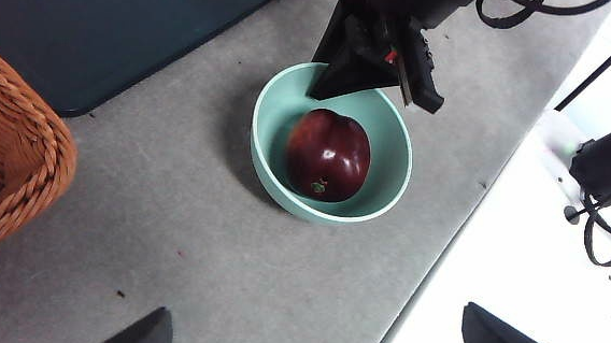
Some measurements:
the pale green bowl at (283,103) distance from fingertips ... 258 millimetres
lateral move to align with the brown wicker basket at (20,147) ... 162 millimetres to the left
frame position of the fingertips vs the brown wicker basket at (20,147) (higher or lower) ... lower
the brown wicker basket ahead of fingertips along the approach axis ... 154 millimetres
